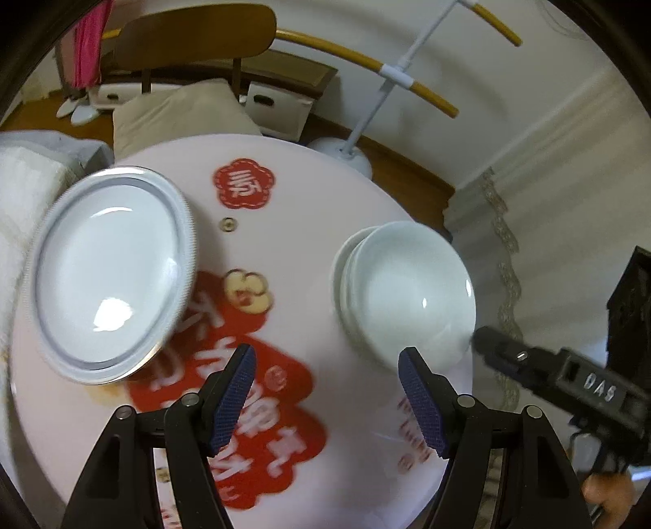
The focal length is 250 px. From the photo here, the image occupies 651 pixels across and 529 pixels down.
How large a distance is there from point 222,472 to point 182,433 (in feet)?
0.626

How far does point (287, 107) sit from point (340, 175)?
913mm

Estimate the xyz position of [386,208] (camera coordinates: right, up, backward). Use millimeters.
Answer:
(78, 99, -327)

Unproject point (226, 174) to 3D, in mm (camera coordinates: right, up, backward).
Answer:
(-118, 125, -261)

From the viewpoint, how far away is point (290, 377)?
8.97 inches

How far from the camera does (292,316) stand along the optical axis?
244 millimetres

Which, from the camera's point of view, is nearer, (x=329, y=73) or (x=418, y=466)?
(x=418, y=466)

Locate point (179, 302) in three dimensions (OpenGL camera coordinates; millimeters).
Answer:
(-130, -17, -196)

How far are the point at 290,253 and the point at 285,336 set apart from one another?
84mm

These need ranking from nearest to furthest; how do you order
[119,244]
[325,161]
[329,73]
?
[119,244], [325,161], [329,73]

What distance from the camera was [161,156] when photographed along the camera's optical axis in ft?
0.783

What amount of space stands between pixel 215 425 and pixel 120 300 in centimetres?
20.4

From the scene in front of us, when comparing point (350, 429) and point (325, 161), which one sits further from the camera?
point (325, 161)

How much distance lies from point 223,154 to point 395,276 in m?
0.255

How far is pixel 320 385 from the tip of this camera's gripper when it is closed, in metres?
0.123

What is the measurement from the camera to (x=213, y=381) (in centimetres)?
8.3

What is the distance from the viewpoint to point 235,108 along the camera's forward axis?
60.9 centimetres

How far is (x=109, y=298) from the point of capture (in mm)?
180

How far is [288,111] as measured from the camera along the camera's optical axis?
0.963 metres

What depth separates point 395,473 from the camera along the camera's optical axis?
9.18 inches

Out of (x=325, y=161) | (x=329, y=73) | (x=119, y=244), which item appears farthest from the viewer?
(x=329, y=73)

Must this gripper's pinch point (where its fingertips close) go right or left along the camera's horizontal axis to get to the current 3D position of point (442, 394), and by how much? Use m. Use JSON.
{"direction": "right", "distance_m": 0.041}

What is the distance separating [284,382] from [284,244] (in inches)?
5.40

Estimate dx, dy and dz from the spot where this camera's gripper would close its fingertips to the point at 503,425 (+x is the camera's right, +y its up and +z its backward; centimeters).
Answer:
(5.9, -1.4, 6.9)

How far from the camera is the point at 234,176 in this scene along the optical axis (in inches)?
10.37

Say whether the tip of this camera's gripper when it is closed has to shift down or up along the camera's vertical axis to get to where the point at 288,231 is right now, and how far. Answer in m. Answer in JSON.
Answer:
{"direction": "up", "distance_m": 0.089}
